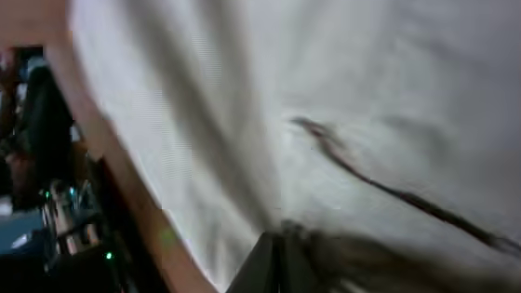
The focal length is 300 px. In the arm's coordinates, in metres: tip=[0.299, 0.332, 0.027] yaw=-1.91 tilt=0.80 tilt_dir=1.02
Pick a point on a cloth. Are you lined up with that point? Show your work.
Cloth: at (420, 59)
Spot straight below the gripper: (343, 208)
Gap right in the picture ≈ 0.022 m
Gap up in the picture ≈ 0.058 m
Picture right, in the arm's axes = (cos(yaw), sin(yaw)) = (cos(-1.91), sin(-1.91)) = (-0.333, -0.943)
Picture up, in the arm's axes = (-sin(yaw), cos(yaw)) = (0.943, -0.333)
Move = gap right * picture right + gap up * picture up = 0.022 * (-0.333, -0.943) + 0.058 * (0.943, -0.333) = (0.047, -0.040) m
Goal = tip + move = (0.299, 0.332) + (0.047, -0.040) = (0.346, 0.292) m
Length of the move = sqrt(0.047^2 + (-0.040)^2) = 0.062 m
Lined up (within 0.02 m)? 0.062 >= 0.02, so no
